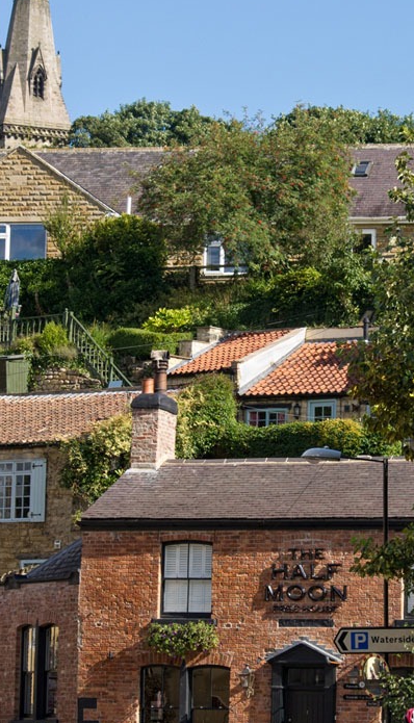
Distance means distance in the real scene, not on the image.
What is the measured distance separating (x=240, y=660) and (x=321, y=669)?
1866 mm

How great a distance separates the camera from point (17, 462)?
157 feet

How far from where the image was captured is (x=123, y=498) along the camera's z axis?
1509 inches

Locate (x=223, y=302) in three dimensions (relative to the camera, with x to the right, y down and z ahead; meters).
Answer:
(0.61, -2.25, 61.81)

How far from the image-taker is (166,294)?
63.2 meters

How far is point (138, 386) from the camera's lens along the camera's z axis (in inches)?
2113

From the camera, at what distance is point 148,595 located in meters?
37.0

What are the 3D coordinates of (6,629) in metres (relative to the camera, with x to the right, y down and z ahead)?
(-5.05, 6.77, 40.69)

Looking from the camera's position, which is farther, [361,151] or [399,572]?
[361,151]

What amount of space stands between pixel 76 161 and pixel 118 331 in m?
18.2

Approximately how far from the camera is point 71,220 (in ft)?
217

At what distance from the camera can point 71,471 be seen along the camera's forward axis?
46.6 metres

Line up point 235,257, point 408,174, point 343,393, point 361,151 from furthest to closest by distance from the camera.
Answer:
point 361,151 > point 235,257 > point 343,393 > point 408,174

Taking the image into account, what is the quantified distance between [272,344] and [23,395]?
27.2 feet

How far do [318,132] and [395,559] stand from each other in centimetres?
4082

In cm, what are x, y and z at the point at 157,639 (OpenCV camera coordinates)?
(-111, 623, 3621)

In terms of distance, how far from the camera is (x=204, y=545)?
122ft

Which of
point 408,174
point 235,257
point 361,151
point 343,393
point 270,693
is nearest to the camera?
point 408,174

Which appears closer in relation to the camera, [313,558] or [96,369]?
[313,558]

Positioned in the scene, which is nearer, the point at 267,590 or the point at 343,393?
the point at 267,590

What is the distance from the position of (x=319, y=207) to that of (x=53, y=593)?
27.0 meters

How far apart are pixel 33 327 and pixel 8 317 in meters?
1.36

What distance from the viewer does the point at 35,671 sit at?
130 feet
